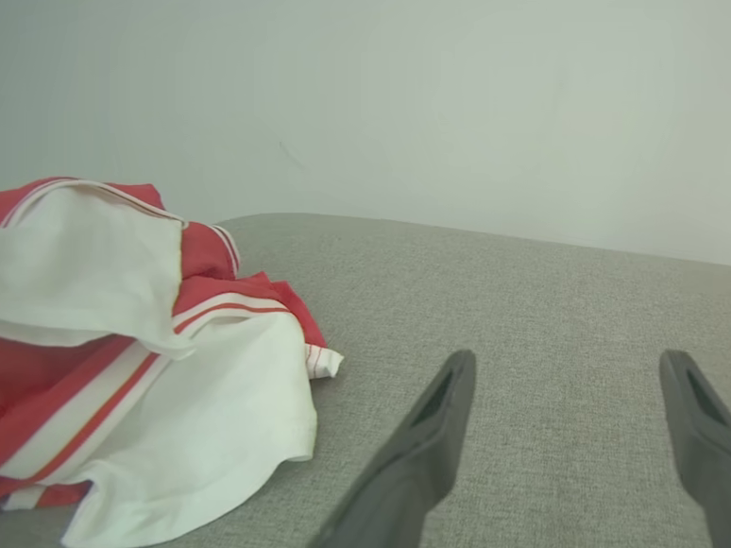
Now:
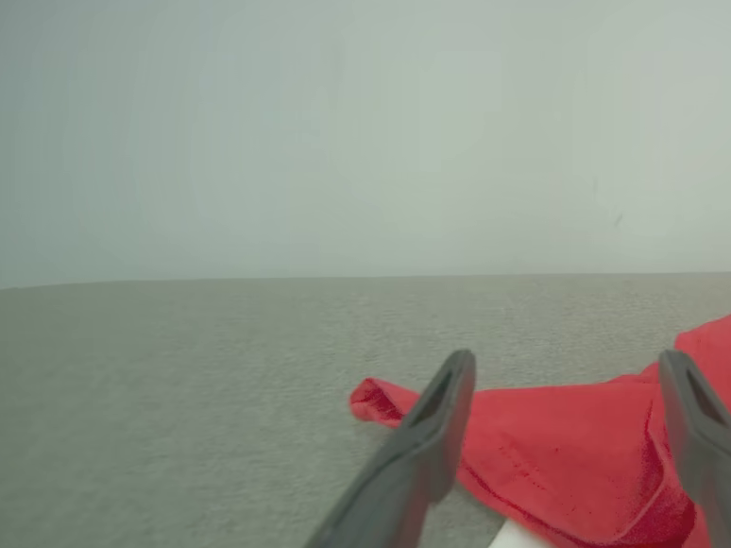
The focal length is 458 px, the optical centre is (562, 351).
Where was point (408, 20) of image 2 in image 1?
[612, 59]
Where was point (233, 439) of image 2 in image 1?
[511, 310]
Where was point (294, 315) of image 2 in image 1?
[522, 255]
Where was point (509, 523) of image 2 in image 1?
hidden
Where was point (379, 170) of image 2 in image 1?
[567, 169]
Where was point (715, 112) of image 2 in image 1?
out of view
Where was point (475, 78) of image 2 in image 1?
[653, 105]
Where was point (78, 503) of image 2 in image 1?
[435, 324]
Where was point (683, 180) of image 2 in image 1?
out of view
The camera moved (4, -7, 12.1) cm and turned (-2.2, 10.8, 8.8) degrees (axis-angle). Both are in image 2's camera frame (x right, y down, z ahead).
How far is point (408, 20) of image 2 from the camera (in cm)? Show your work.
Match in image 1: (612, 59)
Lens distortion: too large to triangulate
Depth by eye ≈ 38.9 cm
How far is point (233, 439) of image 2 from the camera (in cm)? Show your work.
Match in image 1: (511, 310)
Lens distortion: too large to triangulate
Depth by eye ≈ 19.5 cm
